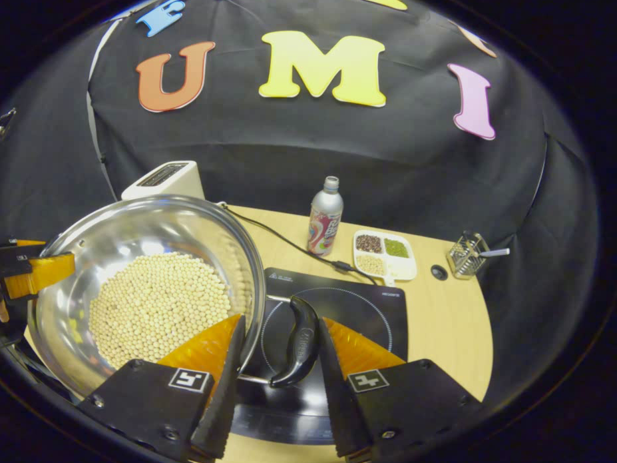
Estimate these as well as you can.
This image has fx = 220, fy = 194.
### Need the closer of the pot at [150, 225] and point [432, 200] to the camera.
pot at [150, 225]

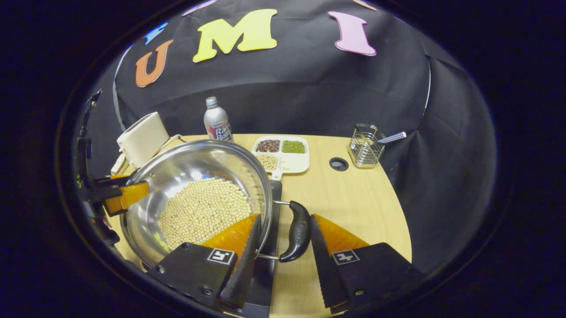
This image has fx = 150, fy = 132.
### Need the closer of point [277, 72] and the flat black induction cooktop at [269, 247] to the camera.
flat black induction cooktop at [269, 247]

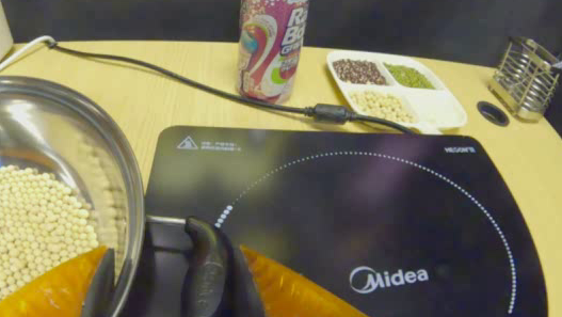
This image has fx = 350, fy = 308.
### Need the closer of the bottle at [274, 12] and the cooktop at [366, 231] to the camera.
cooktop

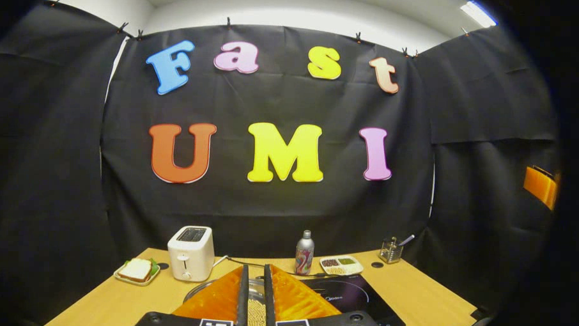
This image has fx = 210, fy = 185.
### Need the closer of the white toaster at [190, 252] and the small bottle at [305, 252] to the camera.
white toaster

